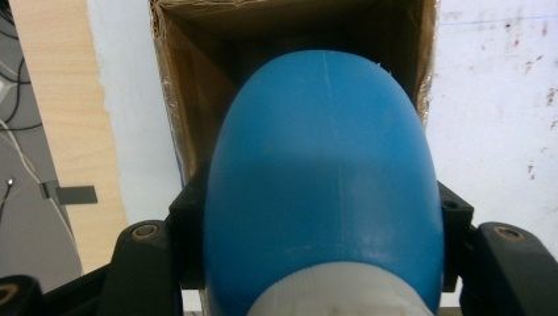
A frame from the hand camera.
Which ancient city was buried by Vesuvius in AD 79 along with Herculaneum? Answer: Pompeii was buried by the eruption of Vesuvius in AD 79.
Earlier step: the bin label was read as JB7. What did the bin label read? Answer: JB7
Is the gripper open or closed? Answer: The gripper's jaws are apart, with a large rounded item between them.
Which is the far one, point (x=75, y=49) or the blue bottle located at (x=323, y=178)? Answer in a sentence. Answer: Of point (x=75, y=49) and the blue bottle located at (x=323, y=178), the camera is farther from point (x=75, y=49).
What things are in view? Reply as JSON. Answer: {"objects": ["blue and white rounded object", "cardboard box", "black gripper", "wooden surface", "cables", "dark tape"]}
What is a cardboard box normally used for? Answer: Storing or shipping things
